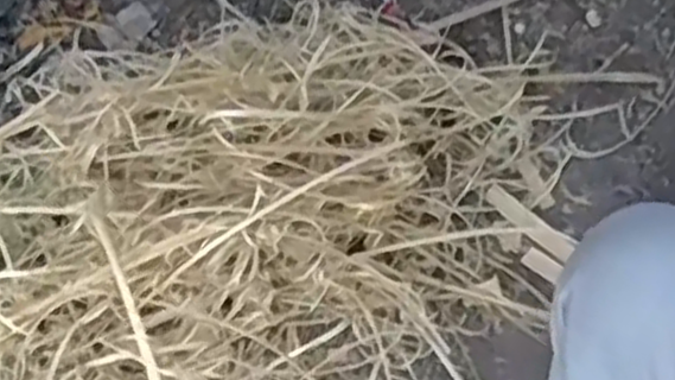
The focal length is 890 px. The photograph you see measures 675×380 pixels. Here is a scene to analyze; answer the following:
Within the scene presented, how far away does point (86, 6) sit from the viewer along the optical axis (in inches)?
43.27

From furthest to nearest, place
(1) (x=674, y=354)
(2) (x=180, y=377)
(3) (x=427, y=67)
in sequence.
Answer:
1. (3) (x=427, y=67)
2. (2) (x=180, y=377)
3. (1) (x=674, y=354)

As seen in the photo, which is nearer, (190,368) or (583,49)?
(190,368)

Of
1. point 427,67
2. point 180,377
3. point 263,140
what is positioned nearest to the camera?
point 180,377

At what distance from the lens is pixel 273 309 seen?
0.90 m

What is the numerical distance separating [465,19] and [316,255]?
464 mm

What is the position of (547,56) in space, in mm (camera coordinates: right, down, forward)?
(254, -162, 1077)

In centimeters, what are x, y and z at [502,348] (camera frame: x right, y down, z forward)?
(17.6, 16.9, 94.6)

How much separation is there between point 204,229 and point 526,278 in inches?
14.54

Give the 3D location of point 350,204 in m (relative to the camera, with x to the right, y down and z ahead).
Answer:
(0.014, 0.015, 0.916)

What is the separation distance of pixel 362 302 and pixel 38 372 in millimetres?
312

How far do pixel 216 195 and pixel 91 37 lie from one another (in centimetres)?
30.7

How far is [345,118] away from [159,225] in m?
0.23

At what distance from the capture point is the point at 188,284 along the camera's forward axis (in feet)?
2.69

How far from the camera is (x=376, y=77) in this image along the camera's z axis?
100.1 centimetres

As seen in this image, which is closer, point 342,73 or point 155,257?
point 155,257

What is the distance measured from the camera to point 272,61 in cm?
89.4

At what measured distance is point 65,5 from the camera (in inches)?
43.12

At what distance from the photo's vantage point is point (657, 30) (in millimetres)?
1158

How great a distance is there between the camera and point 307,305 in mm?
883

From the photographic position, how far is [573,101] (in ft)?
3.60

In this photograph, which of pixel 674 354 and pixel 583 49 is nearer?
pixel 674 354

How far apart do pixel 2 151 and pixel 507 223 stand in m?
0.55
